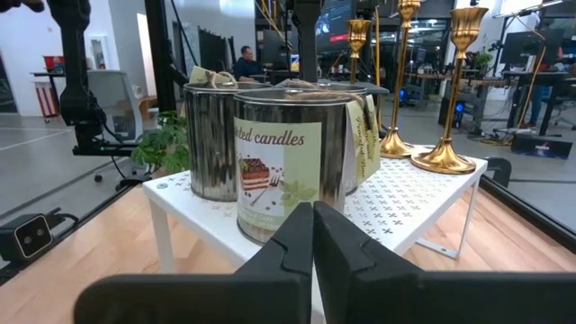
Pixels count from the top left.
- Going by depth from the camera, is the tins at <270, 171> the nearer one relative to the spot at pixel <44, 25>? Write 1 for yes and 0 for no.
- 1
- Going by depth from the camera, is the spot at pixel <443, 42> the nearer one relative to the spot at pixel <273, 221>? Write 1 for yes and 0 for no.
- 0
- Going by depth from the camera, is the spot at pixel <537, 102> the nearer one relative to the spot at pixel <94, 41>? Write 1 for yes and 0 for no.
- 1
